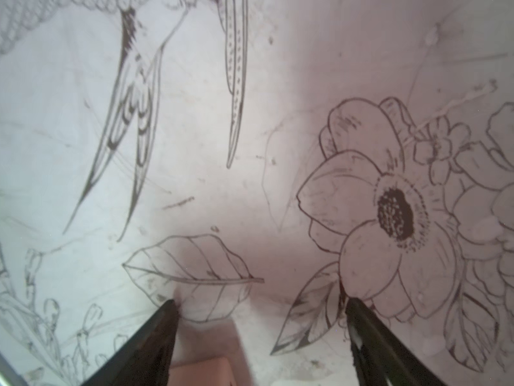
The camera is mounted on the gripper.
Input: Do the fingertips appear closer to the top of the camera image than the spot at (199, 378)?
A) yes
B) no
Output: A) yes
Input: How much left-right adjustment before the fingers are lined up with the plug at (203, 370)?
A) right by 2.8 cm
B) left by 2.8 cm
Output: B) left by 2.8 cm
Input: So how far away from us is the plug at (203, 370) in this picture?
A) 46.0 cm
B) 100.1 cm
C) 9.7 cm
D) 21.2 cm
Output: C) 9.7 cm
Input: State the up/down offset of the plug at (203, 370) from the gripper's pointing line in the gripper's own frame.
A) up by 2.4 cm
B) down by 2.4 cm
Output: B) down by 2.4 cm
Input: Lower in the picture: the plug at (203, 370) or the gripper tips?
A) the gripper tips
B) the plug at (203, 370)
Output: B) the plug at (203, 370)
